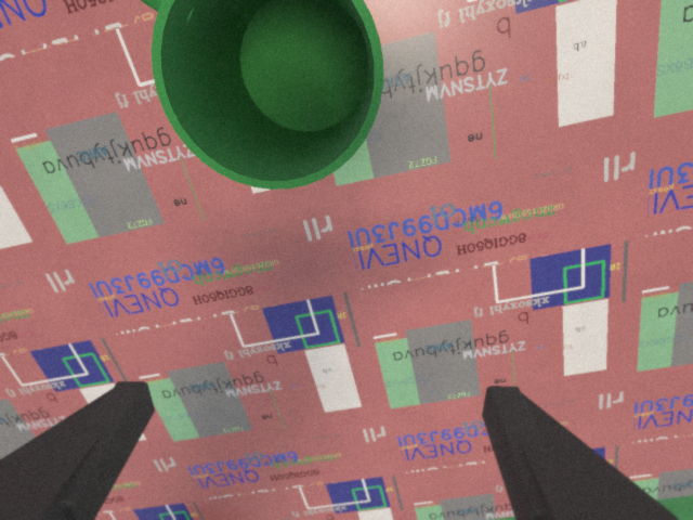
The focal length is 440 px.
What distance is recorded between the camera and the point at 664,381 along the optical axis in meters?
0.32

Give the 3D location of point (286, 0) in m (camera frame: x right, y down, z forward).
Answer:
(-0.030, -0.129, 0.221)

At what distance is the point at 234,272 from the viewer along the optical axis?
292mm

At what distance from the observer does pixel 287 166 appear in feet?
0.57

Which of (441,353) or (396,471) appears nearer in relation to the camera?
(441,353)

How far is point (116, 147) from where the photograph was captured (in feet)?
0.85

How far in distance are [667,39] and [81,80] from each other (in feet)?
1.02

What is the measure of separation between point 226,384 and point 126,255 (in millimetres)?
119

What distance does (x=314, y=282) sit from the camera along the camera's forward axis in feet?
0.96

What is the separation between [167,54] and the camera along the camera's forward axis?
0.14 metres

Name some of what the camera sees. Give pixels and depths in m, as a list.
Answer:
- mug (269, 83): 0.238 m

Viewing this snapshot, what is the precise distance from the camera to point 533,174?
259 mm

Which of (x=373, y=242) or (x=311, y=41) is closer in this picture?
(x=311, y=41)

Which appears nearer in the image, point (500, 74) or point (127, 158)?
point (500, 74)

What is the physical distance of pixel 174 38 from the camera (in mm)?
146

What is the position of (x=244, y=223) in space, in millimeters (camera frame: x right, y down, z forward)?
(-64, -23, 277)

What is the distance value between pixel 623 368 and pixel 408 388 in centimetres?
15.4

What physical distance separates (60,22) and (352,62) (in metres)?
0.15
